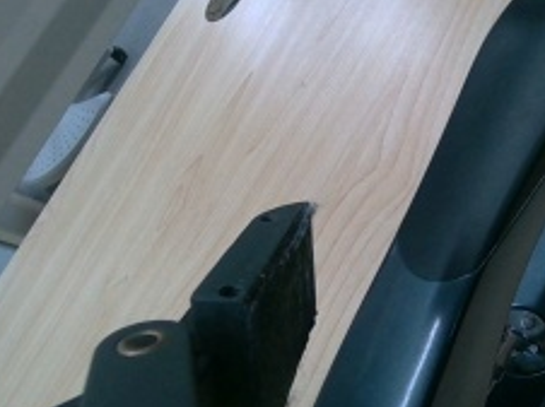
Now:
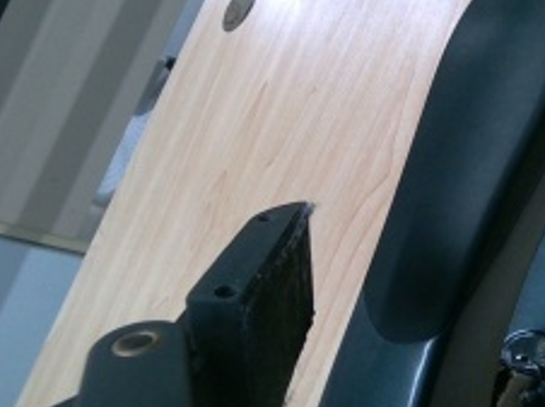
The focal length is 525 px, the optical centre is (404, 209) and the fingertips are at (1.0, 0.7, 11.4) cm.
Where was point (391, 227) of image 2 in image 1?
[423, 196]
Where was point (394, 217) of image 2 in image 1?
[425, 188]
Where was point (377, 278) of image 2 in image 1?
[411, 232]
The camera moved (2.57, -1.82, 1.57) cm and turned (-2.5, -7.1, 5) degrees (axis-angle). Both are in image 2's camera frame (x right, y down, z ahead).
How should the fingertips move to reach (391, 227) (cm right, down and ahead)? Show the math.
Match in image 1: (423, 196)
Lens distortion: small
Without the rotation = (423, 196) rotated by (2.5, 7.1, -5) degrees = (487, 168)
Shift in x = 487 - 391 = 96 px
Pixels from centre = 487 - 404 = 83 px
Depth = (focal length * move right - pixels from centre * move ahead) / shift = (525 * 2.57 - 83 * 1.57) / 96 = (1349.25 - 130.31) / 96 = 1218.94 / 96 = 12.7 cm
Right of the camera = (x - centre x) * depth / focal length = (391 - 404) * 12.7 / 525 = -0.3 cm
Down from the camera = (y - centre y) * depth / focal length = (227 - 209) * 12.7 / 525 = 0.4 cm
From the fingertips = (right, down, depth) - fingertips = (-0.3, 0.4, 12.7) - (1.0, 0.7, 11.4) = (-1.3, -0.3, 1.3) cm
Between the fingers? maybe
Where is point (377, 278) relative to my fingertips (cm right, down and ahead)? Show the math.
Match in image 1: (411, 232)
Lens distortion: small
Without the rotation = (411, 232) rotated by (2.5, 7.1, -5) degrees = (477, 206)
Shift in x = 477 - 377 = 100 px
Pixels from centre = 477 - 404 = 73 px
Depth = (focal length * move right - pixels from centre * move ahead) / shift = (525 * 2.57 - 73 * 1.57) / 100 = (1349.25 - 114.61) / 100 = 1234.64 / 100 = 12.3 cm
Right of the camera = (x - centre x) * depth / focal length = (377 - 404) * 12.3 / 525 = -0.6 cm
Down from the camera = (y - centre y) * depth / focal length = (278 - 209) * 12.3 / 525 = 1.6 cm
From the fingertips = (right, down, depth) - fingertips = (-0.6, 1.6, 12.3) - (1.0, 0.7, 11.4) = (-1.6, 0.9, 0.9) cm
Between the fingers? maybe
